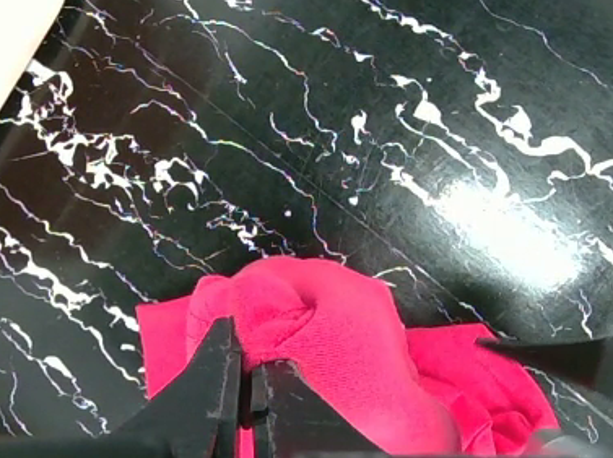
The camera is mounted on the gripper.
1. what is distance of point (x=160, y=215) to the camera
48 centimeters
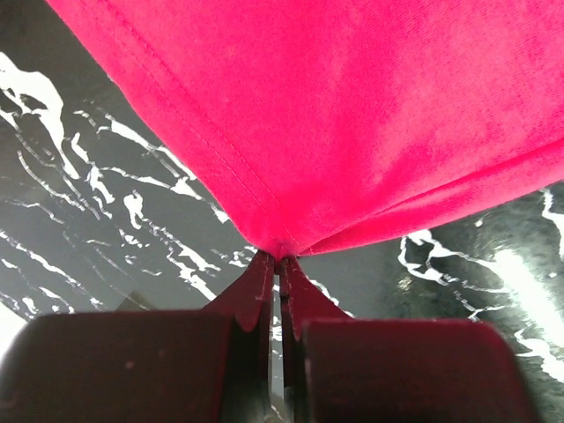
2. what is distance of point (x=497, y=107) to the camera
9 centimeters
